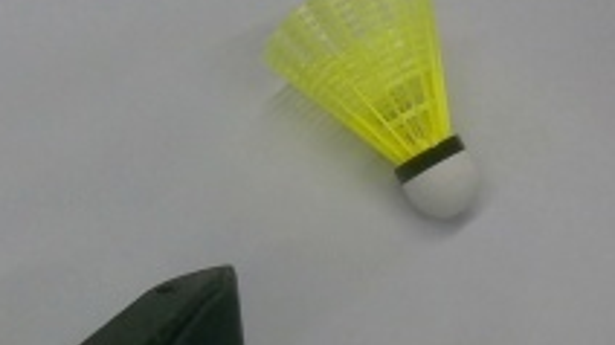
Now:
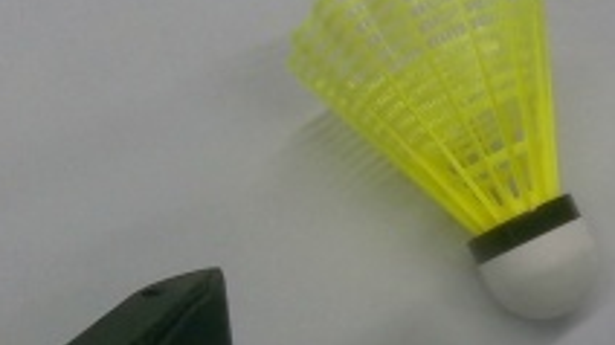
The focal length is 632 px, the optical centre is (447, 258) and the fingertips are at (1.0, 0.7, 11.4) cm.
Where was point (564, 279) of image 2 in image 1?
[458, 191]
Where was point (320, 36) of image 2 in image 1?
[287, 41]
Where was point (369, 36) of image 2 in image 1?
[321, 40]
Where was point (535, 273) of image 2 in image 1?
[438, 188]
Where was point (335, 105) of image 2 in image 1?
[297, 84]
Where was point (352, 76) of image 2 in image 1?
[310, 66]
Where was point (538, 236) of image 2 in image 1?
[437, 163]
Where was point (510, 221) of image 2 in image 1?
[419, 154]
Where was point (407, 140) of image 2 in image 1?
[349, 106]
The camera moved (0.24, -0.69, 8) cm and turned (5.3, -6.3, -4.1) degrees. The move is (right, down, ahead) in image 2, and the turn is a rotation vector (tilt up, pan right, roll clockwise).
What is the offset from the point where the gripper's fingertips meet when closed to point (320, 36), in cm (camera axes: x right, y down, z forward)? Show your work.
Match in image 1: (287, 41)
Lens distortion: small
Corrected for the turn = (287, 41) rotated by (-5.3, 6.3, 4.1) degrees = (376, 100)
Shift in y = 100 - 36 = 64 px
Pixels from centre = 100 - 258 = -158 px
Depth = (focal length × move down - pixels from centre × move ahead) / shift = (632 × (-0.69) - (-158) × 8) / 64 = (-436.08 - (-1264)) / 64 = 827.92 / 64 = 12.9 cm
Right of the camera = (x - centre x) × depth / focal length = (320 - 447) × 12.9 / 632 = -2.6 cm
Down from the camera = (y - centre y) × depth / focal length = (36 - 258) × 12.9 / 632 = -4.5 cm
Offset = (right, down, depth) - fingertips = (-2.6, -4.5, 12.9) - (1.0, 0.7, 11.4) = (-3.6, -5.2, 1.5) cm
Would closing now pinch that exact spot? no
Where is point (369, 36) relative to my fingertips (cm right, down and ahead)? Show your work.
Match in image 1: (321, 40)
Lens distortion: small
Corrected for the turn = (321, 40) rotated by (-5.3, 6.3, 4.1) degrees = (408, 101)
Shift in y = 101 - 36 = 65 px
Pixels from centre = 101 - 258 = -157 px
Depth = (focal length × move down - pixels from centre × move ahead) / shift = (632 × (-0.69) - (-157) × 8) / 65 = (-436.08 - (-1256)) / 65 = 819.92 / 65 = 12.6 cm
Right of the camera = (x - centre x) × depth / focal length = (369 - 447) × 12.6 / 632 = -1.6 cm
Down from the camera = (y - centre y) × depth / focal length = (36 - 258) × 12.6 / 632 = -4.4 cm
Offset = (right, down, depth) - fingertips = (-1.6, -4.4, 12.6) - (1.0, 0.7, 11.4) = (-2.6, -5.1, 1.2) cm
Would closing now pinch that exact spot? no
